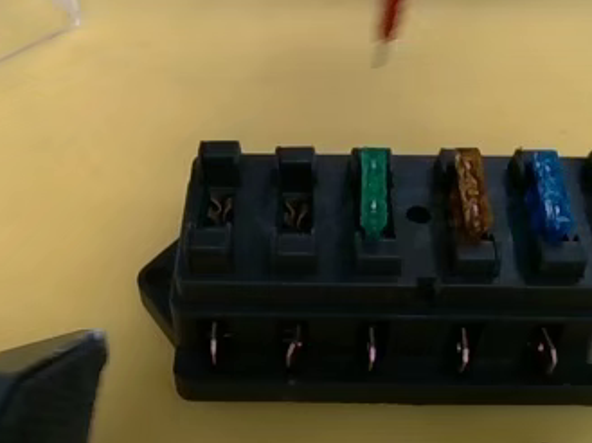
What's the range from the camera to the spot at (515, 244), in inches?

5.3 in

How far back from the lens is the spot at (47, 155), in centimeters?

19.1 cm

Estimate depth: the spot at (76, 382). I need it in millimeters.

88 mm

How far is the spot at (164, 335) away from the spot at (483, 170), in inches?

3.0 in

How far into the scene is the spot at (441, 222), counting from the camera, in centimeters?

13.7 cm

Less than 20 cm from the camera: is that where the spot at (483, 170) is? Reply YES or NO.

YES

